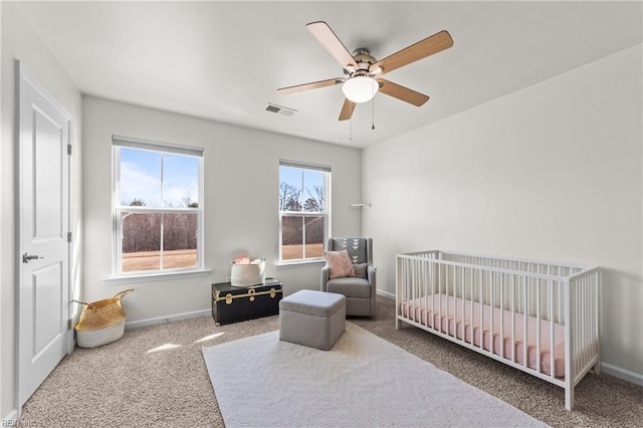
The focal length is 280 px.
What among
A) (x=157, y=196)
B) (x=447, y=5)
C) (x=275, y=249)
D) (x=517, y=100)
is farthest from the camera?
(x=275, y=249)

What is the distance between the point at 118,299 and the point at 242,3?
2775 mm

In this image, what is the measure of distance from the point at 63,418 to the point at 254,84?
263 cm

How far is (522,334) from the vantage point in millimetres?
2010

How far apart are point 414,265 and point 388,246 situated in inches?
47.7

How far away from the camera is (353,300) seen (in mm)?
3172

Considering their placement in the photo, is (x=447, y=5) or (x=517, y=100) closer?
(x=447, y=5)

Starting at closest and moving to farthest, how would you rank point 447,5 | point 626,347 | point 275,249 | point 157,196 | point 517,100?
point 447,5
point 626,347
point 517,100
point 157,196
point 275,249

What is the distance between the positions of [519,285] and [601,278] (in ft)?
1.84

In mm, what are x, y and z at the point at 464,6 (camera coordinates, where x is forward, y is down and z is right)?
(1588, -1174, 810)

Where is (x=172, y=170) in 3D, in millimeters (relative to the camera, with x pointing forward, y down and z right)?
(3221, -502, -1713)

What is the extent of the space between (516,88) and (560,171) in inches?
32.9

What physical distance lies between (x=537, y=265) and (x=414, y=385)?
5.14ft

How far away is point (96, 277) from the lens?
2770 mm

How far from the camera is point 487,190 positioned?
2.89 m

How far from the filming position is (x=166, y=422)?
155 cm

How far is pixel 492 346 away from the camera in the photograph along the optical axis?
210 centimetres

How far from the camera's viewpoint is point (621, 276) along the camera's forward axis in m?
2.02

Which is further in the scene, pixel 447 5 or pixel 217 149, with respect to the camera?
pixel 217 149

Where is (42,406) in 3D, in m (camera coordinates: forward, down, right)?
(1.68, 1.15, -1.67)

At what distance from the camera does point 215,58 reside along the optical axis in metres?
2.12

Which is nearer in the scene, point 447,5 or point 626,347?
point 447,5

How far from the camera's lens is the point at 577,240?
2242 mm
